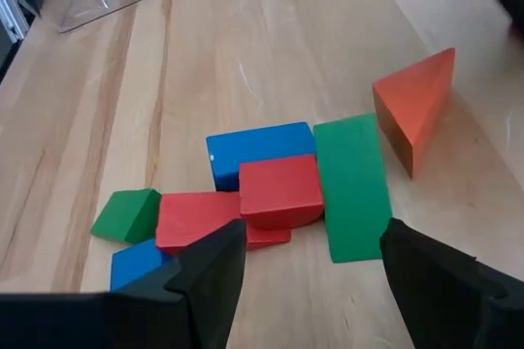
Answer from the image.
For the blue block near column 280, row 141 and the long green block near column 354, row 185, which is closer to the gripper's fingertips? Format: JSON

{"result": "long green block"}

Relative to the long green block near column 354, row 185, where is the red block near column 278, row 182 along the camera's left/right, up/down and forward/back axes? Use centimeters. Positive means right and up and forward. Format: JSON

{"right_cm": -3.5, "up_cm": 0.1, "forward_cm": 0.5}

